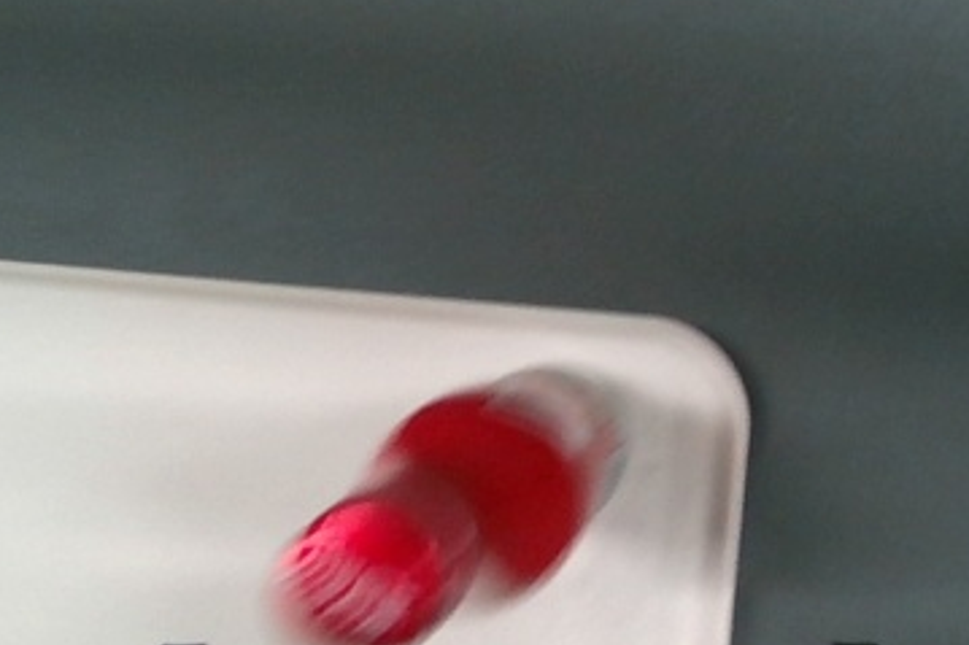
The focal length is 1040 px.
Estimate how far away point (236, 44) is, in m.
0.365
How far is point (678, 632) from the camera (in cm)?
35.2
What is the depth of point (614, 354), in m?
0.352
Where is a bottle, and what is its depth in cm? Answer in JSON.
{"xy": [492, 476], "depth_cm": 25.4}
